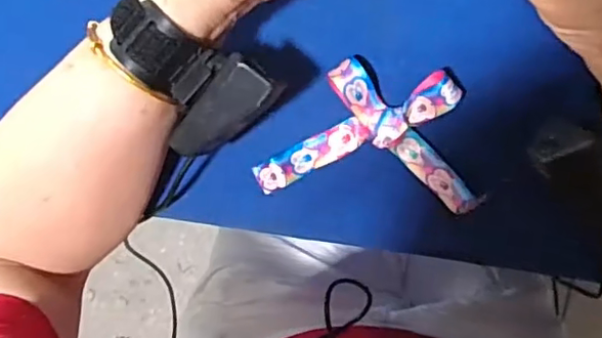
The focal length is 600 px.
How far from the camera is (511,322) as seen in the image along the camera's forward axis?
0.534 metres

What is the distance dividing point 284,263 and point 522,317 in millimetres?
218

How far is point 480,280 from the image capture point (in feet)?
1.850

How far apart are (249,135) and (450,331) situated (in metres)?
0.267

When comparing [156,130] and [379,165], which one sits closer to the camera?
[156,130]

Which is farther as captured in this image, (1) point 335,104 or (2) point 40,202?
(1) point 335,104

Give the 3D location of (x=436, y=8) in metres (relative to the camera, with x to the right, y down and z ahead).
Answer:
(0.084, -0.099, 0.373)

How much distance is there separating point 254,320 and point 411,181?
0.723 feet

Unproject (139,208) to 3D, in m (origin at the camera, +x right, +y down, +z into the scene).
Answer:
(-0.098, 0.024, 0.367)

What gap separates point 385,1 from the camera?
375 millimetres

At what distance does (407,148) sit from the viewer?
1.252 feet

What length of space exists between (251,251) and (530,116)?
285 millimetres

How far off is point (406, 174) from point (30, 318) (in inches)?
9.16

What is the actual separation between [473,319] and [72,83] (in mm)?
390

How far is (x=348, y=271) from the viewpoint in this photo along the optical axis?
547 millimetres

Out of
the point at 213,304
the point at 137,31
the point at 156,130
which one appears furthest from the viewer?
the point at 213,304

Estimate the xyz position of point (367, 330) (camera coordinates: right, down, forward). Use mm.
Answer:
(54, 133, 498)

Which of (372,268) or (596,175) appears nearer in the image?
(596,175)

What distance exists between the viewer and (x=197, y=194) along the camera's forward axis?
39.0 cm

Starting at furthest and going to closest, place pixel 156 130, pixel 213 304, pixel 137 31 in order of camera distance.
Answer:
pixel 213 304, pixel 156 130, pixel 137 31

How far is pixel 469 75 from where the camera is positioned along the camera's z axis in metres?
0.374

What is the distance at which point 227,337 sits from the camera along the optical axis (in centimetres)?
53.4

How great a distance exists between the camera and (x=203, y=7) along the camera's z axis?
30.1cm
